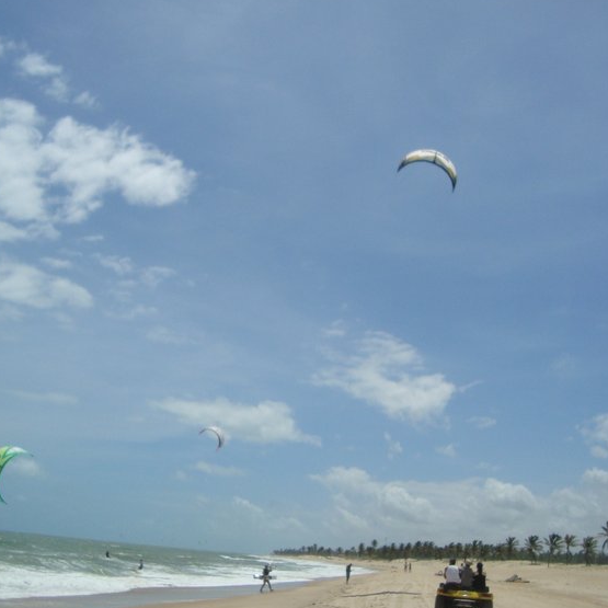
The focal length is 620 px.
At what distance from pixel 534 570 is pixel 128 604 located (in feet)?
175

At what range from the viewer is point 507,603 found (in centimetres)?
1888

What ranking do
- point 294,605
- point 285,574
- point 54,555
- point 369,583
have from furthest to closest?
point 285,574 → point 54,555 → point 369,583 → point 294,605

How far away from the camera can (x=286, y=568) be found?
73881mm

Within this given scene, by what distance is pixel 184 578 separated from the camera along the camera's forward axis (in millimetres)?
37097

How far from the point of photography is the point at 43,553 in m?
47.5

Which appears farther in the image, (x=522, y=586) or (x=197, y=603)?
(x=522, y=586)

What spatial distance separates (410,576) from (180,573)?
55.0ft

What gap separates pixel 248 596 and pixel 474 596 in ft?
51.8

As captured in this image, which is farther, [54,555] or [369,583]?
[54,555]

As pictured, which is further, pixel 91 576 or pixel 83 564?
pixel 83 564

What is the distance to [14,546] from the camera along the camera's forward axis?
188 feet

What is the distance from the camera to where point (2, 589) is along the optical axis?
20.6 m

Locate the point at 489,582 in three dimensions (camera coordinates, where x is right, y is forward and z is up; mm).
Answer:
(11665, 38613, -17543)

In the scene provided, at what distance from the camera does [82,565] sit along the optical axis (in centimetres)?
3802

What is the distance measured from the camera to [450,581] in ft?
43.9

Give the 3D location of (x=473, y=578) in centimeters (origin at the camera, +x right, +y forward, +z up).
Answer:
(373, 1347, -605)

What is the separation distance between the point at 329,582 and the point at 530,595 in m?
21.5

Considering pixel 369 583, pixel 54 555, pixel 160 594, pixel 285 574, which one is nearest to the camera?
pixel 160 594

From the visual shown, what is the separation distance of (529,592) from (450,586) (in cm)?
1640

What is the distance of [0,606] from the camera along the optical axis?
1622cm

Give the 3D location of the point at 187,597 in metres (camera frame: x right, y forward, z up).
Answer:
(-4.66, 24.49, -11.79)

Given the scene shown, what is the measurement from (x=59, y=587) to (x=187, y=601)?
17.3 feet
